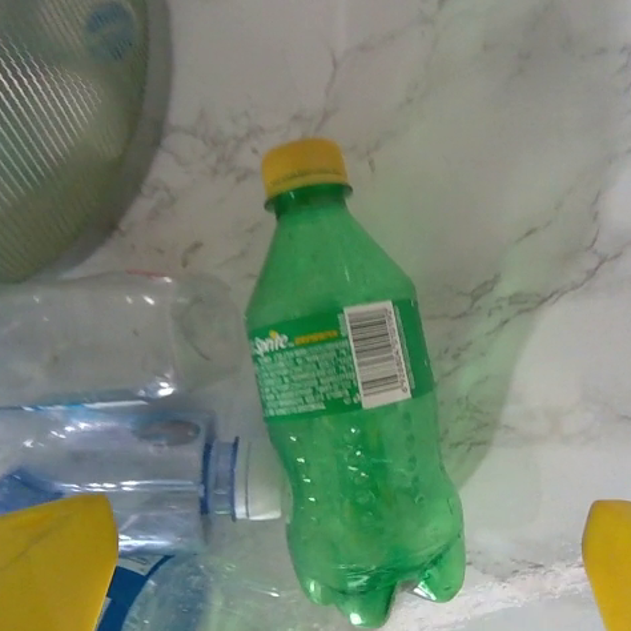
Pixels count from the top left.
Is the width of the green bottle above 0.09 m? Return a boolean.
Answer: false
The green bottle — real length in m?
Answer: 0.152
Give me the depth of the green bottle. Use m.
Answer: 0.159
